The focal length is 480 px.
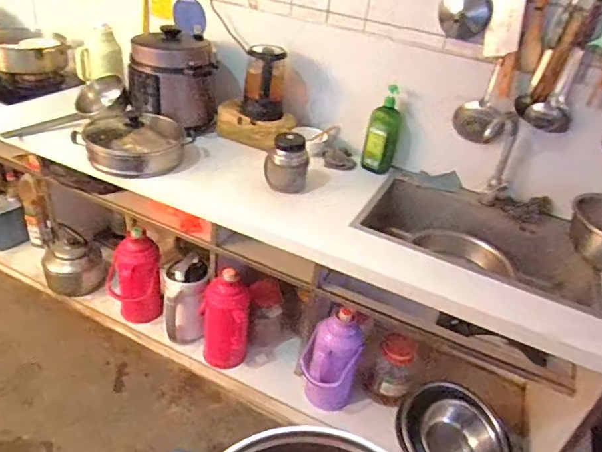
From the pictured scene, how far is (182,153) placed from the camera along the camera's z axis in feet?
4.506

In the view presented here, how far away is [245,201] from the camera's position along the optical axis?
1341mm

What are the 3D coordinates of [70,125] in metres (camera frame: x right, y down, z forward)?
(-0.727, -0.318, 1.509)

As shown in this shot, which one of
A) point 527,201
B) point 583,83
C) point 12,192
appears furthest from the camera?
point 12,192

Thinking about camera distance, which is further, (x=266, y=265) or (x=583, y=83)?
(x=266, y=265)

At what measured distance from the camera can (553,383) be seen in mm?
1281

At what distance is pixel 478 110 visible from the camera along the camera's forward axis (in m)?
1.229

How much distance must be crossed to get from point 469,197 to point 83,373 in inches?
54.03

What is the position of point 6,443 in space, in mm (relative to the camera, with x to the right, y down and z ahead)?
(-855, 629, 1389)

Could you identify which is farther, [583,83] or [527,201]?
[527,201]

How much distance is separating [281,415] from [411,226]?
29.76 inches

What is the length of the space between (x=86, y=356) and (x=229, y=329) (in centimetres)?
53.3

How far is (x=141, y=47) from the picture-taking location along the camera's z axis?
1366mm

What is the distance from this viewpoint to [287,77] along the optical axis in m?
1.454

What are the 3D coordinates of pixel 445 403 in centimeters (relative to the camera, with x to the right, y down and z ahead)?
(44.4, 54.7, 146.8)

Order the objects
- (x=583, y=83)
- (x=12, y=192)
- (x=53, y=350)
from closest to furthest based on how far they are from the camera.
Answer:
(x=583, y=83) → (x=53, y=350) → (x=12, y=192)

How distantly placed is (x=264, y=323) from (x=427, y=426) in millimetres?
626

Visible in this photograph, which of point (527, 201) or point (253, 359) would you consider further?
point (253, 359)

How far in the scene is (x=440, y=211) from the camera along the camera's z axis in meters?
1.491

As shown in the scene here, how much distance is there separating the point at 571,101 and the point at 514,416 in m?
0.907

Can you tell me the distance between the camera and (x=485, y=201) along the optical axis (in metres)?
1.417

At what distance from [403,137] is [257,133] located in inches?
17.53

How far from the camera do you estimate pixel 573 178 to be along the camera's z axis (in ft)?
4.889
